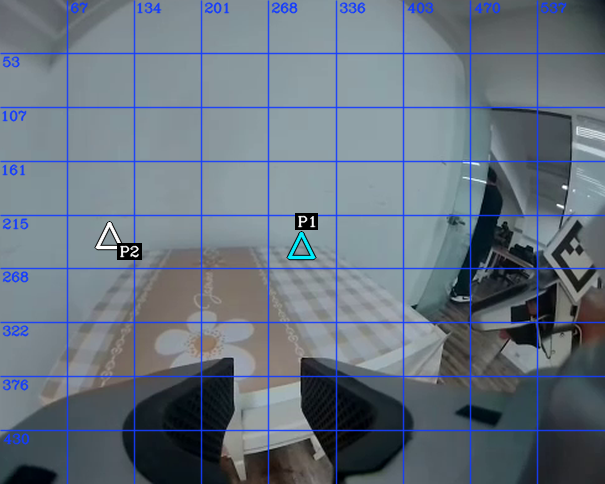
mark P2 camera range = 51.1 cm
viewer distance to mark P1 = 92.0 cm
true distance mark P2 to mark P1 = 85.2 cm
